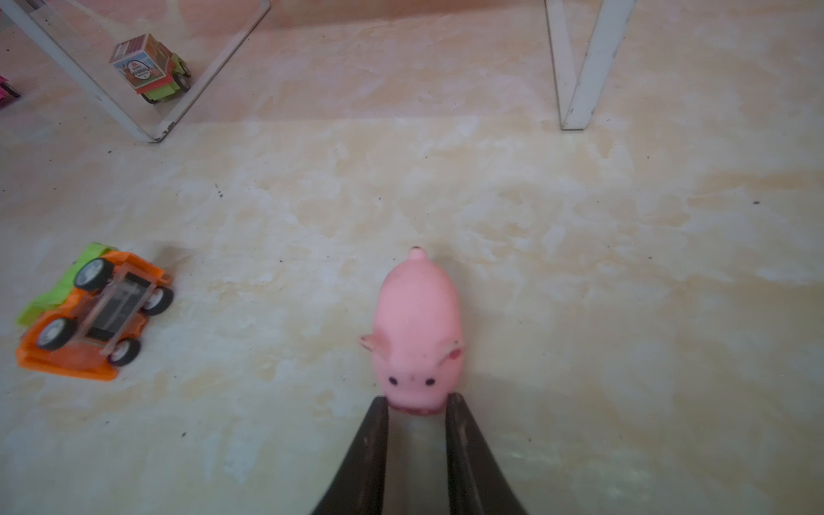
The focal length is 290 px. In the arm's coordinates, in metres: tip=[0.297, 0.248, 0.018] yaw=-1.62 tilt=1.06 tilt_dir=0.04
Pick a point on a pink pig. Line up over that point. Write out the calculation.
Pink pig: at (416, 329)
Spot straight below the gripper: (413, 409)
Error right in the picture ≈ 0.004 m
Error up in the picture ≈ 0.019 m
Picture right, in the arm's axes = (cos(yaw), sin(yaw)) = (cos(-1.62), sin(-1.62)) = (-0.049, -0.999)
Picture up, in the arm's axes = (-sin(yaw), cos(yaw)) = (0.999, -0.049)
Move = error right · picture right + error up · picture up = 0.004 · (-0.049, -0.999) + 0.019 · (0.999, -0.049) = (0.019, -0.005) m
Goal = tip + move = (0.297, 0.248) + (0.019, -0.005) = (0.316, 0.243) m
Length of the move = √(0.019² + (-0.005)²) = 0.01965 m
Lined up to begin with (within 0.02 m)? 0.01965 < 0.02, so yes
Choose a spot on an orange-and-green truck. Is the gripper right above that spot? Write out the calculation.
Orange-and-green truck: at (89, 312)
Spot straight below the gripper: (413, 409)
Error right in the picture ≈ -0.129 m
Error up in the picture ≈ 0.034 m
Picture right, in the arm's axes = (cos(yaw), sin(yaw)) = (cos(-1.62), sin(-1.62)) = (-0.049, -0.999)
Picture up, in the arm's axes = (-sin(yaw), cos(yaw)) = (0.999, -0.049)
Move = error right · picture right + error up · picture up = -0.129 · (-0.049, -0.999) + 0.034 · (0.999, -0.049) = (0.040, 0.127) m
Goal = tip + move = (0.297, 0.248) + (0.040, 0.127) = (0.337, 0.375) m
Length of the move = √(0.040² + 0.127²) = 0.133 m
Lined up (within 0.02 m)? 0.133 ≥ 0.02, so no
